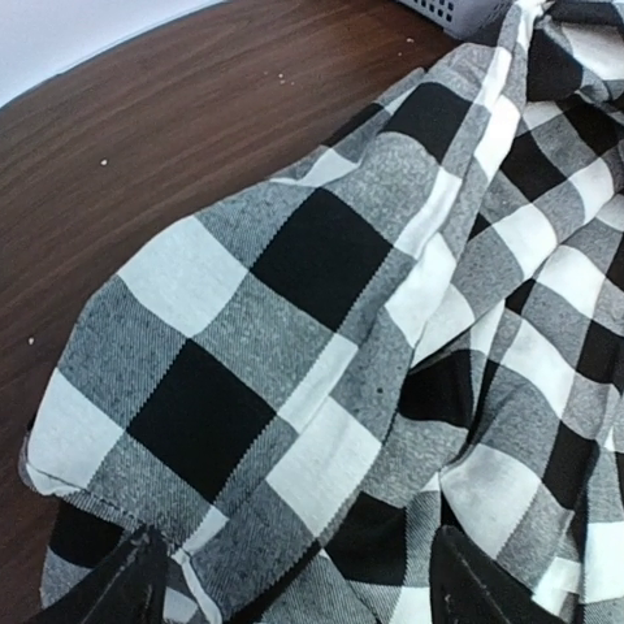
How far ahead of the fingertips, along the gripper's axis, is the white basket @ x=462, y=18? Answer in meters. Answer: 0.327 m
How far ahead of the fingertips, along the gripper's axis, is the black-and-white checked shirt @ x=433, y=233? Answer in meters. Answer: 0.094 m
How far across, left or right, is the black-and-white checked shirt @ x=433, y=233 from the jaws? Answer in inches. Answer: right 2.0 in
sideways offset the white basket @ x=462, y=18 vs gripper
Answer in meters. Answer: right 0.145 m
